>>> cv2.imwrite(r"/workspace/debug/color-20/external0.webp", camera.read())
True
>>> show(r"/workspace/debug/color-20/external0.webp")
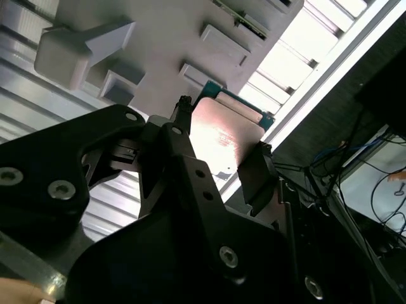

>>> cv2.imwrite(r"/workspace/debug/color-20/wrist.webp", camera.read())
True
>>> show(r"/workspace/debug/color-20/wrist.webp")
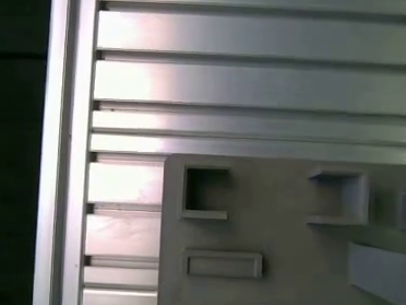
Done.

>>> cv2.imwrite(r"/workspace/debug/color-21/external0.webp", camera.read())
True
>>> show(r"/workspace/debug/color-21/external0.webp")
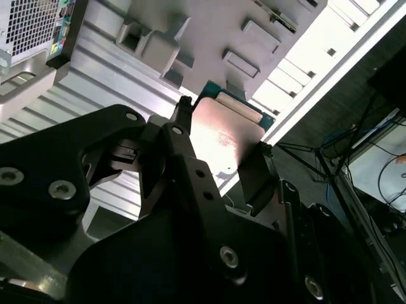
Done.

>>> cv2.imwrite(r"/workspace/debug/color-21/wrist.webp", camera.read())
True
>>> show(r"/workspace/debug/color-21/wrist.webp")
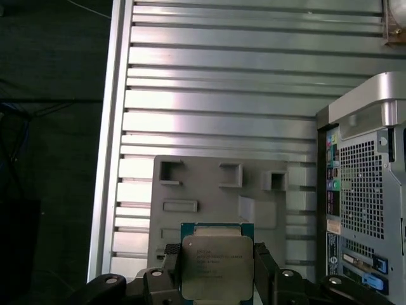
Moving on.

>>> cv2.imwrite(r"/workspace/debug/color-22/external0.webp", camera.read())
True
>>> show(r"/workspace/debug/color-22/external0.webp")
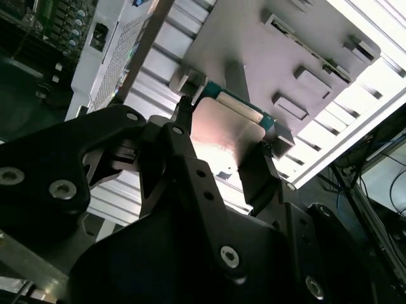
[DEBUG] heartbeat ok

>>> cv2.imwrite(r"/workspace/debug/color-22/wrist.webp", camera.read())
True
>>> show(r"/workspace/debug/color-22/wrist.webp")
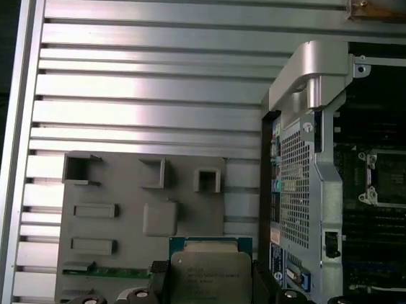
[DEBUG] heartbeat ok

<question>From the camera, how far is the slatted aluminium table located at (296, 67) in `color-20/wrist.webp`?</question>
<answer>345 mm</answer>
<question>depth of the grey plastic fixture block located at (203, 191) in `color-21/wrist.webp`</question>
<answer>409 mm</answer>
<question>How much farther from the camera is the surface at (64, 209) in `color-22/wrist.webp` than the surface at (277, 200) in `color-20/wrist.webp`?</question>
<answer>54 mm</answer>
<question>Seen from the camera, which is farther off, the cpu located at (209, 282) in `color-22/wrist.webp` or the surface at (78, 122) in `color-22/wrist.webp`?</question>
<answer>the surface at (78, 122) in `color-22/wrist.webp`</answer>
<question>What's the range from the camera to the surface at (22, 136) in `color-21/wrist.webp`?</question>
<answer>1207 mm</answer>
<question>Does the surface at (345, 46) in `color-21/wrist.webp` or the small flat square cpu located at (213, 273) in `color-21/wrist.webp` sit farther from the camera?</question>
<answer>the surface at (345, 46) in `color-21/wrist.webp`</answer>
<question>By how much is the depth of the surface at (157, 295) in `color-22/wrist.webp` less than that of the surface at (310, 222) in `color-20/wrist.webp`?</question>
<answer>196 mm</answer>
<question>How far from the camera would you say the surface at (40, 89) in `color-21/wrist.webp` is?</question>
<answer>1331 mm</answer>
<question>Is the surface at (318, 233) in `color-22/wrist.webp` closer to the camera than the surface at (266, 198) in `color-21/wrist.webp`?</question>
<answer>yes</answer>
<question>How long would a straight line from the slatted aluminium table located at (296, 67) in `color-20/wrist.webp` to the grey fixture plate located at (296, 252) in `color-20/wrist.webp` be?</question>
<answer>143 mm</answer>
